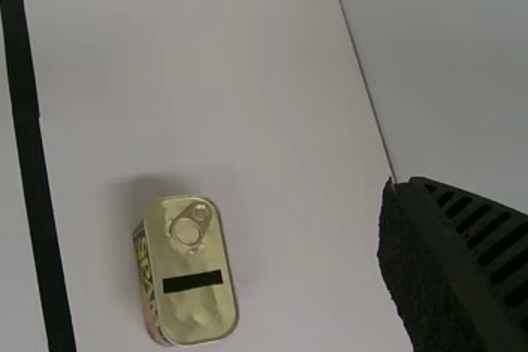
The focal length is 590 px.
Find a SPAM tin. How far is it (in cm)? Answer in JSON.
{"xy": [187, 307], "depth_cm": 39.0}
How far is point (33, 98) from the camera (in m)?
0.447
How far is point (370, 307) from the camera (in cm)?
48.6
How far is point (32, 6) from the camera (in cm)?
47.1
